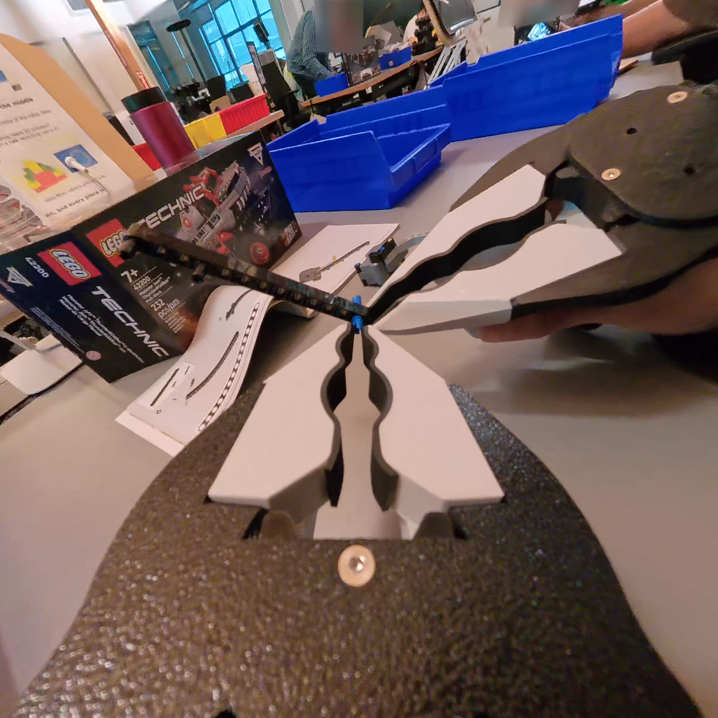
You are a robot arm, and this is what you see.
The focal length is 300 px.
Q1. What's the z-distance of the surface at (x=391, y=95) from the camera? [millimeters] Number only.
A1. 3317

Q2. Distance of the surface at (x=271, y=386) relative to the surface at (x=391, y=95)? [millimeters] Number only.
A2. 4355

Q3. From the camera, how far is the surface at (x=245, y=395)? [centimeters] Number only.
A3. 9

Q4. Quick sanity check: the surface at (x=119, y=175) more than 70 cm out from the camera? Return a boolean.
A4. false

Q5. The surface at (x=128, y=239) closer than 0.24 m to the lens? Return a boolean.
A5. true

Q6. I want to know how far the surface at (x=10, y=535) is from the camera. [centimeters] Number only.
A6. 22

